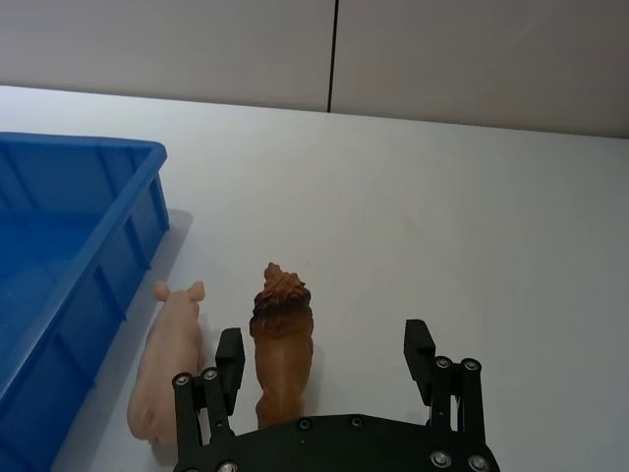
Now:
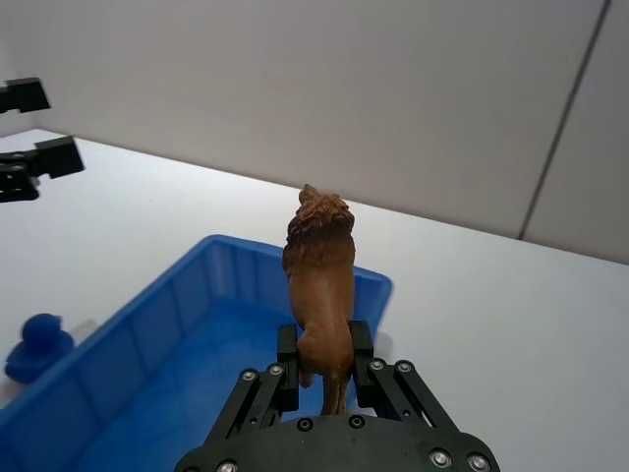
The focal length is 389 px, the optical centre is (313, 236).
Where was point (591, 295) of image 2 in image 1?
[382, 149]
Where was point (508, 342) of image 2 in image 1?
[307, 198]
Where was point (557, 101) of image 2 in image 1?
out of view
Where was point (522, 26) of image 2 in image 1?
out of view
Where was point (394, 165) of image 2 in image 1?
[191, 52]
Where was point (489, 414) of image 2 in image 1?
[284, 257]
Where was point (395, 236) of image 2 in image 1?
[203, 126]
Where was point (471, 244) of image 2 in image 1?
[280, 123]
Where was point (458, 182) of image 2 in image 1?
[258, 62]
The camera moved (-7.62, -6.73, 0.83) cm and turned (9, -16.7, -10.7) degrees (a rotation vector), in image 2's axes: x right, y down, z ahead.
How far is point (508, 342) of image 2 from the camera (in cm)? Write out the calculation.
Match in image 1: (307, 198)
Lens distortion: small
With the camera's turn undone = (307, 198) rotated by (-9, 16.7, 10.7) degrees = (424, 270)
Parallax in x = 424 - 508 = -84 px
Pixels from centre = 424 - 313 = 111 px
Depth = (focal length * move right - pixels from centre * move ahead) / parallax = (389 * (-7.62) - 111 * 0.83) / (-84) = (-2964.18 - 92.13) / (-84) = -3056.31 / (-84) = 36.4 cm
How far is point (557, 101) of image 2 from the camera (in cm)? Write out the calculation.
Match in image 1: out of view, so can't triangulate
Depth: about 41.2 cm
